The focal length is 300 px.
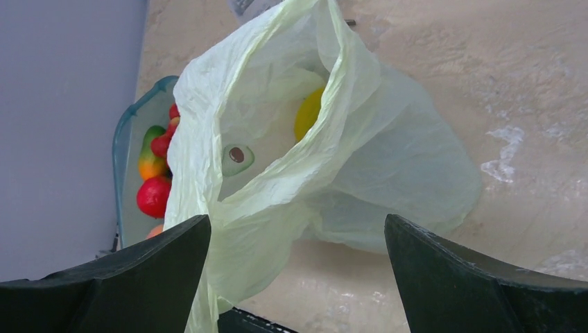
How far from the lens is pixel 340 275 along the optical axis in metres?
0.404

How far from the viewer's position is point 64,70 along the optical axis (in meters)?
0.666

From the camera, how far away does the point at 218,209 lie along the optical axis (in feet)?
0.538

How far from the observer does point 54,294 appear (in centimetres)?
5.4

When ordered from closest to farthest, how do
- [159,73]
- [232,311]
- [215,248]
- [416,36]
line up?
1. [215,248]
2. [416,36]
3. [232,311]
4. [159,73]

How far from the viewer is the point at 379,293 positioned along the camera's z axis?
1.222 ft

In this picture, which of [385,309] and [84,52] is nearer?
[385,309]

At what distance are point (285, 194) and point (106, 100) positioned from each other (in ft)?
2.543

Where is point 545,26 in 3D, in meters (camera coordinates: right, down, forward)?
(0.255, -0.150, 0.308)

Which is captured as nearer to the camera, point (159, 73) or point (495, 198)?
point (495, 198)

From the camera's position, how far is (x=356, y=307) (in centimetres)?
38.7

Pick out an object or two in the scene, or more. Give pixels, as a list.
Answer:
- yellow fruit (307, 113)
- bag (347, 174)
- brown pit (238, 158)

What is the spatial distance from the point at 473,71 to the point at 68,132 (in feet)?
2.627

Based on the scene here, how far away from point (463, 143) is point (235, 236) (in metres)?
0.284

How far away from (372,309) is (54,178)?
71.7 centimetres

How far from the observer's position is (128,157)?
1.999 ft

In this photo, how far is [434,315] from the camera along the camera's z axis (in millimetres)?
93

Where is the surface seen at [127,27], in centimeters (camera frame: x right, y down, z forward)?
(-44.8, -37.2, 77.3)
